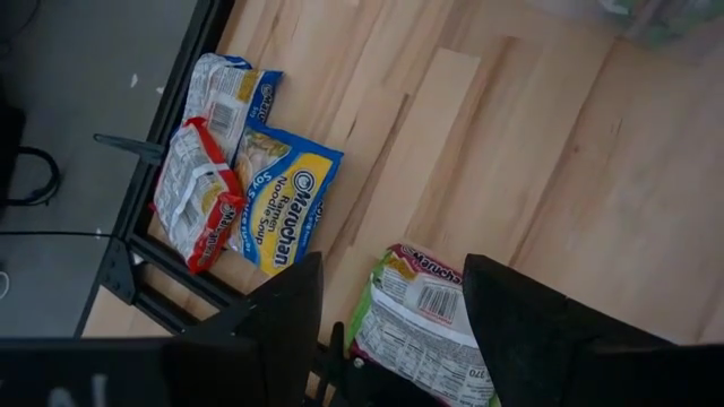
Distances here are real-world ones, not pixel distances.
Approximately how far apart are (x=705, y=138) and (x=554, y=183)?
107 millimetres

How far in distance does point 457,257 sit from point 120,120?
1.74 m

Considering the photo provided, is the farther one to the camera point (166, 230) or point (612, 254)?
point (166, 230)

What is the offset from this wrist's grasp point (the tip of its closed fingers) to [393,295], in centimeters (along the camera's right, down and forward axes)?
(1.3, 5.2, 18.3)

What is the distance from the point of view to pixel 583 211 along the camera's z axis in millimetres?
292

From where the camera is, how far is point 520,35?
31.5cm

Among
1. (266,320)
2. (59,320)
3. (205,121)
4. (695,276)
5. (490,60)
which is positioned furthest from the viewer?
(59,320)

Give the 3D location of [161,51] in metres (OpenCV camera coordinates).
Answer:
(-0.853, -0.654, 1.523)

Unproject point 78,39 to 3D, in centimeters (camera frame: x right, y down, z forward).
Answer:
(-132.7, -78.1, 168.2)

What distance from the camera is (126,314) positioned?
41.0 cm

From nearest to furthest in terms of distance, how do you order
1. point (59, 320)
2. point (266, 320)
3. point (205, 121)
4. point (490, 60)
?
point (266, 320)
point (490, 60)
point (205, 121)
point (59, 320)

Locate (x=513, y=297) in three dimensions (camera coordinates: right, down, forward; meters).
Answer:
(0.031, 0.019, 0.076)

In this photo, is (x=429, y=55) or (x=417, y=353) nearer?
(x=417, y=353)

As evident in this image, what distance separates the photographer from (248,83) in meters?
0.37

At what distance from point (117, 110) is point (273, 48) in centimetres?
155.2

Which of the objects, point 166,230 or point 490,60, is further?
point 166,230

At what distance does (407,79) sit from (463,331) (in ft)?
0.75

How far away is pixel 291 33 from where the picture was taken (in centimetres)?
38.9

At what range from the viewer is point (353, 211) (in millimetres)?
352

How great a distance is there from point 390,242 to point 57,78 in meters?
2.11

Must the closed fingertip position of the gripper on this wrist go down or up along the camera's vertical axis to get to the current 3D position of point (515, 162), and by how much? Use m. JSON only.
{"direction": "up", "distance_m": 0.057}

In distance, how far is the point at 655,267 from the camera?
0.900 feet

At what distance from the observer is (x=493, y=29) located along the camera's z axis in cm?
32.3

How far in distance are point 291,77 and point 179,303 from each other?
276mm

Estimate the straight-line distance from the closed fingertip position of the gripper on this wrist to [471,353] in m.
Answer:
0.19

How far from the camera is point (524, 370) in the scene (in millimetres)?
73

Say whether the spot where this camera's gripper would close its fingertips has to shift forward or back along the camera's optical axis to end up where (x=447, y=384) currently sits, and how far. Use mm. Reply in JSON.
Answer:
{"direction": "forward", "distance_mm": 164}
